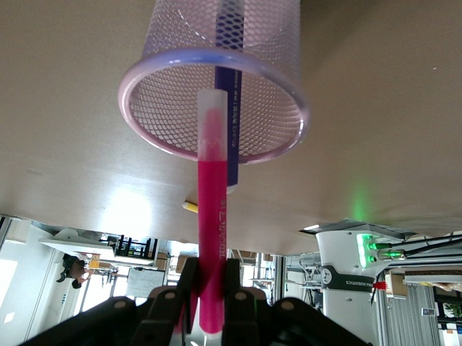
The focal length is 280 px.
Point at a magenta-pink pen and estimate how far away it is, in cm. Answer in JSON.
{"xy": [212, 100], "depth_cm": 12.4}
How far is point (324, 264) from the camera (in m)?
0.683
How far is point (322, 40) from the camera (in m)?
0.191
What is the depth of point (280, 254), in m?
1.218
